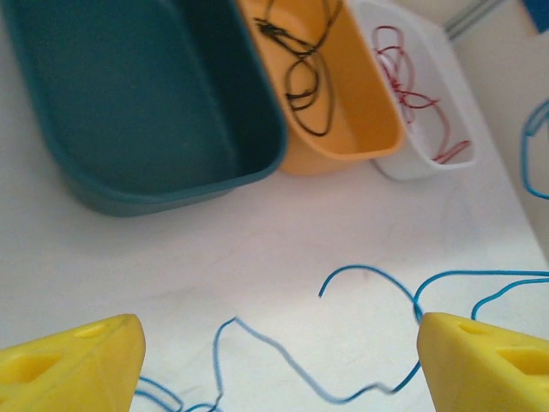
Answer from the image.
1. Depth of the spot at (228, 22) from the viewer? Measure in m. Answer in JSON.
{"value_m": 0.286}
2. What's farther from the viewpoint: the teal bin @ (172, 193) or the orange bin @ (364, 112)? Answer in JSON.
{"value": "orange bin"}
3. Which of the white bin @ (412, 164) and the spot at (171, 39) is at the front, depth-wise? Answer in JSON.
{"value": "spot at (171, 39)"}
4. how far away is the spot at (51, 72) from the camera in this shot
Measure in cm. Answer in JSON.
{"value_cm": 24.2}
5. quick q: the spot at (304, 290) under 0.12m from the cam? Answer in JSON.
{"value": false}
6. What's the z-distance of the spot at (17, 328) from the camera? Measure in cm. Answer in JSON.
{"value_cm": 18.6}
